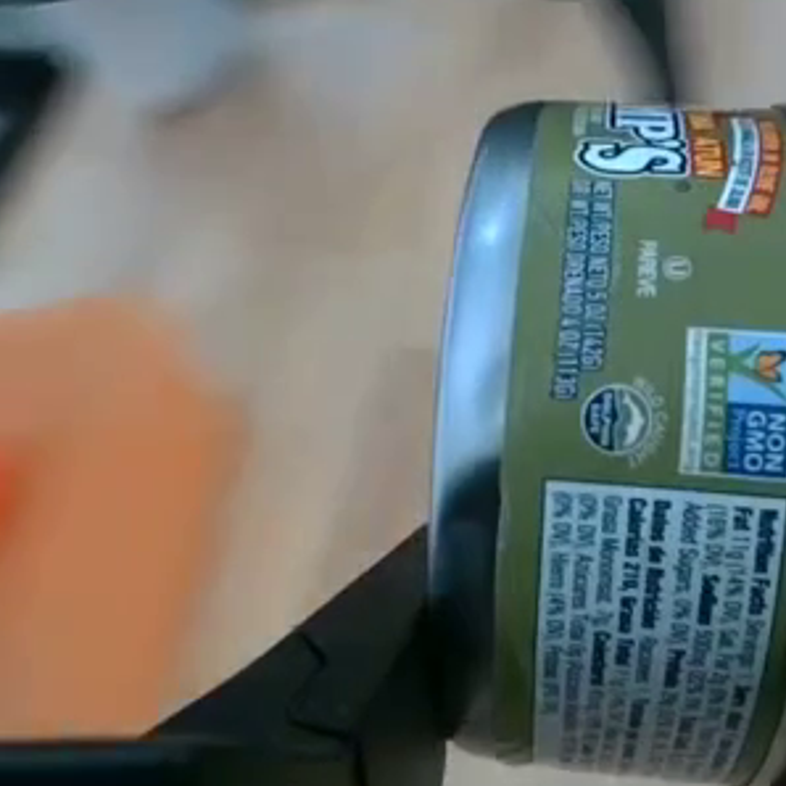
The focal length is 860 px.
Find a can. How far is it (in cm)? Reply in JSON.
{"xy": [650, 362], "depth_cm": 7.3}
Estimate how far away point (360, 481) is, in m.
0.310
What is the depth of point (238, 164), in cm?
43.8
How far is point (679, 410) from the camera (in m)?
0.072
